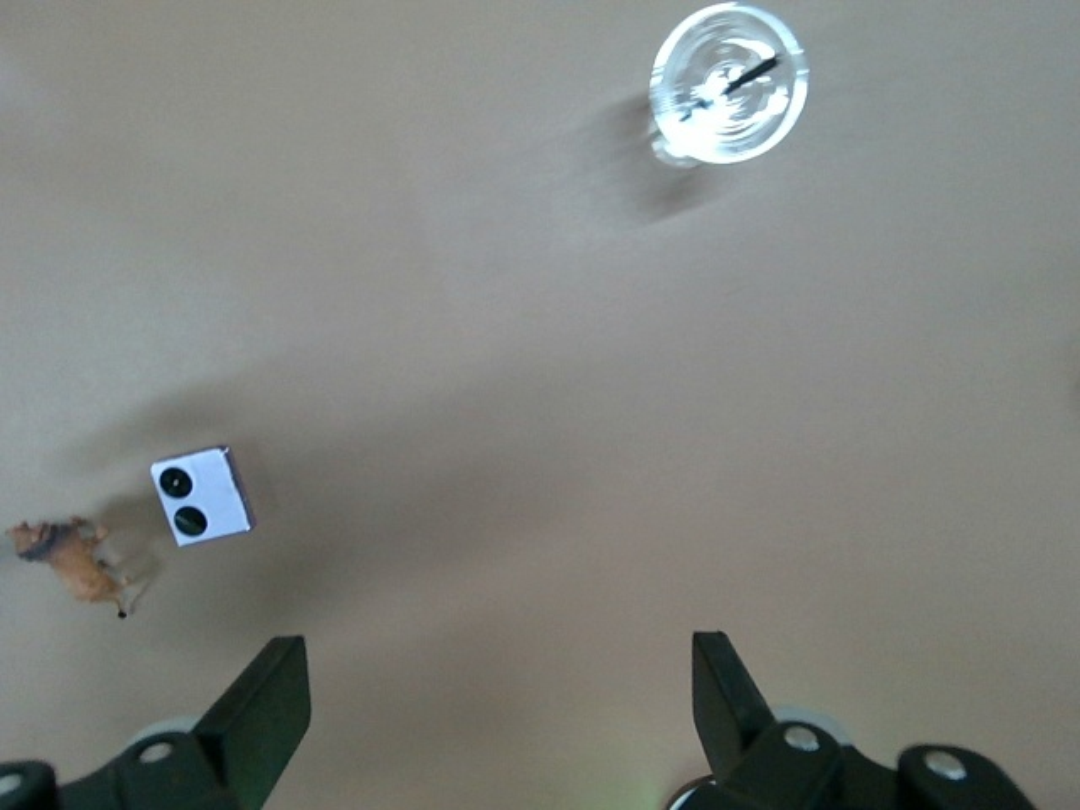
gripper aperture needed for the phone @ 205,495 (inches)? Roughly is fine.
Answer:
Measured across, the phone @ 205,495 comes to 3 in.
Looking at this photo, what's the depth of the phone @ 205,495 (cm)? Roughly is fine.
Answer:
Looking through the camera, the phone @ 205,495 is about 61 cm away.
